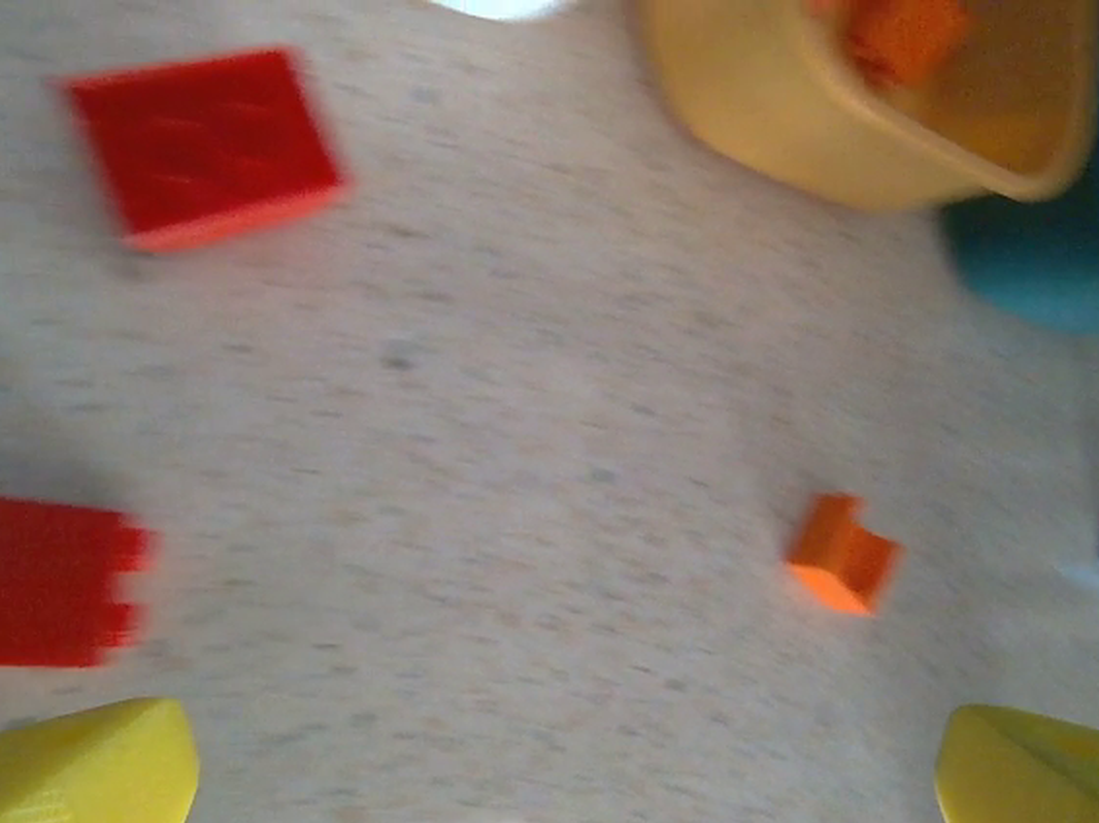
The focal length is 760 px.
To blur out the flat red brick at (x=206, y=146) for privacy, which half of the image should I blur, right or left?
Left.
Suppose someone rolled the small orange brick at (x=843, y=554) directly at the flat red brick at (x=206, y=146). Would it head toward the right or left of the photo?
Left.
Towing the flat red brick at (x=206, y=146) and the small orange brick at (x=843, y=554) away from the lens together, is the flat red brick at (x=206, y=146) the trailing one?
Yes.
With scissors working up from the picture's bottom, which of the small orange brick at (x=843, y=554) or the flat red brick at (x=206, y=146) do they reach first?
The small orange brick.
